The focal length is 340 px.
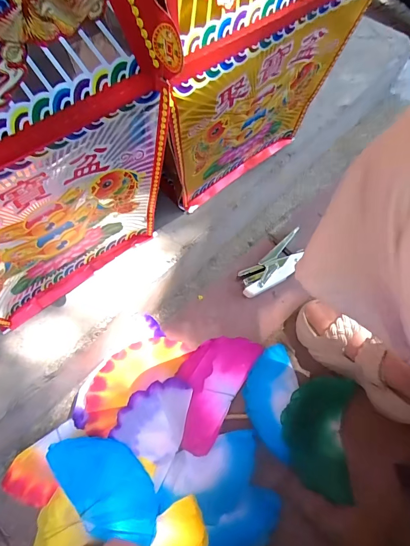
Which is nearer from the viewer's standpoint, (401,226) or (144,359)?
(401,226)

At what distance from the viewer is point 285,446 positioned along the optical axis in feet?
1.657

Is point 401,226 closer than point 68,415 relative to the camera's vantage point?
Yes

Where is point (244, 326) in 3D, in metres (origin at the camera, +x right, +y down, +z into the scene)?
(0.067, 0.091, 0.585)

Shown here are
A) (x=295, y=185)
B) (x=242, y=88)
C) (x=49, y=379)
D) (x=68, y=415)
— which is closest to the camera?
(x=242, y=88)

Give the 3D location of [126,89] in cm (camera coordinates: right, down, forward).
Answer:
(-6.3, -14.9, 27.9)

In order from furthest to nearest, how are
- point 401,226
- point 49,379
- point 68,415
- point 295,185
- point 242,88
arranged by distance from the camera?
point 295,185, point 68,415, point 49,379, point 242,88, point 401,226

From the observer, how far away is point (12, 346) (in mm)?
443

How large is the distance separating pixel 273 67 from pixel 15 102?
0.916 ft

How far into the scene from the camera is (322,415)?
520 mm

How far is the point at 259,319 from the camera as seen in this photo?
591mm

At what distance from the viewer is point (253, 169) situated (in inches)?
22.90

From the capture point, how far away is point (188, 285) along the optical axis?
60.1cm

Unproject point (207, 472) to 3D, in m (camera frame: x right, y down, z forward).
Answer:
(0.004, 0.279, 0.482)

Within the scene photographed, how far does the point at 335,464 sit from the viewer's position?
522mm

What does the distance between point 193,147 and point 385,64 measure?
23.13 inches

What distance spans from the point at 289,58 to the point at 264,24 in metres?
0.085

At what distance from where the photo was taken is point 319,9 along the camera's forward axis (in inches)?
13.84

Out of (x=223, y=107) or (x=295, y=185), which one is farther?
(x=295, y=185)

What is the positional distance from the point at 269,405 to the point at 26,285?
384 mm

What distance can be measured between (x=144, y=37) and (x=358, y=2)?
0.914ft

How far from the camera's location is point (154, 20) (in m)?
0.249

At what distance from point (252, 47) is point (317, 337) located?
40.7 cm
